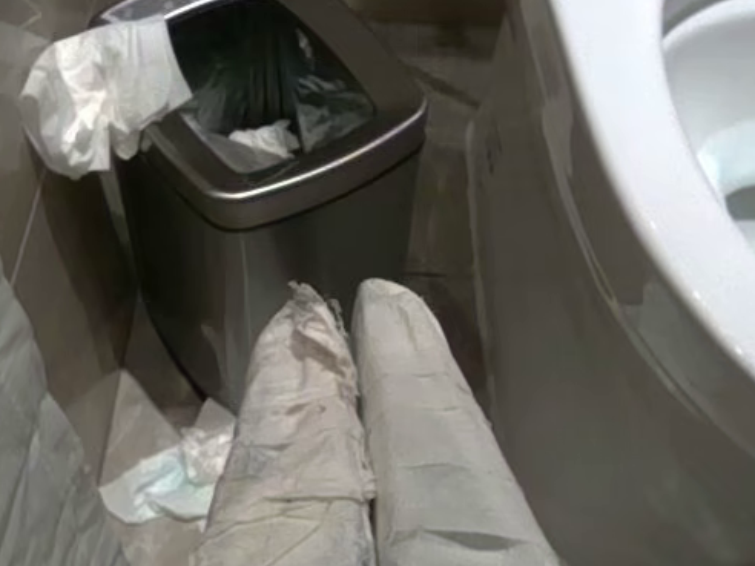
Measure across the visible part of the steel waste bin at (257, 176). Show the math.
Real size: about 21.4 cm
Opposite edges: (120, 192), (418, 159)
Size in the image = sqrt((418 - 120)^2 + (192 - 159)^2) = 300 px
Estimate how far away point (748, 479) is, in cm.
46.5
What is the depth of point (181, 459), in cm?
86.7
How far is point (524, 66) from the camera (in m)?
0.59
